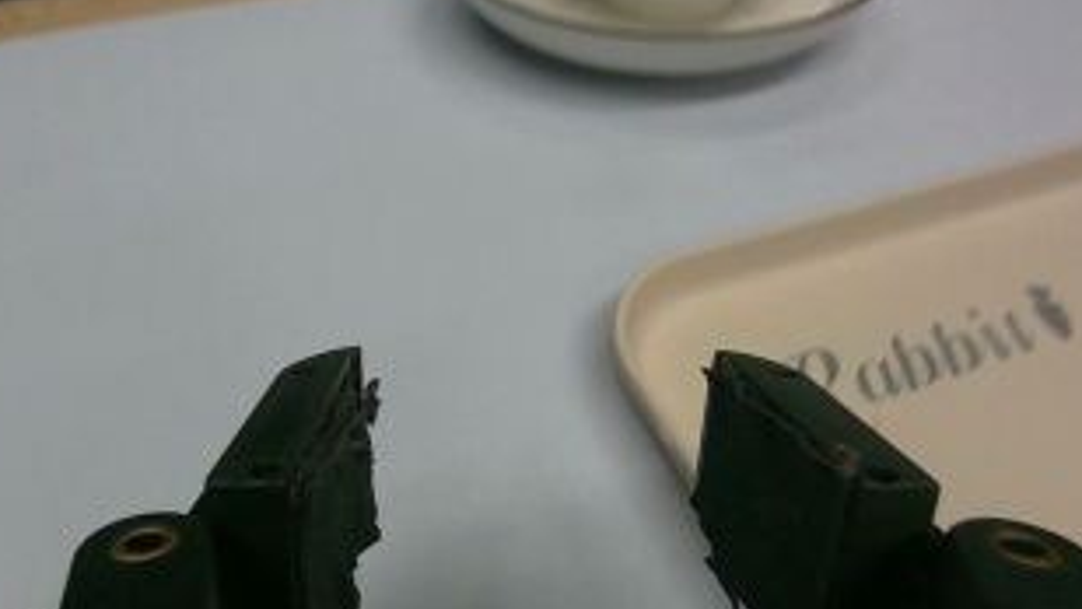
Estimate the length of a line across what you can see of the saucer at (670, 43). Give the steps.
Physical size ~ 12.6 cm
Edges: (488, 21), (845, 21)
Size in the image = 845 - 488 = 357 px
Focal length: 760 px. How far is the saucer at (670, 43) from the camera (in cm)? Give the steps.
Distance = focal length * physical size / size in the image = 760 * 12.6 / 357 = 26.8 cm
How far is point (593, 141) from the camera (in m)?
0.273
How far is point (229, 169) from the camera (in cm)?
26.7
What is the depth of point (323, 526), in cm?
8.1
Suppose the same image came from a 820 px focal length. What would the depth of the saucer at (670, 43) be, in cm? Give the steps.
Distance = focal length * physical size / size in the image = 820 * 12.6 / 357 = 28.9 cm
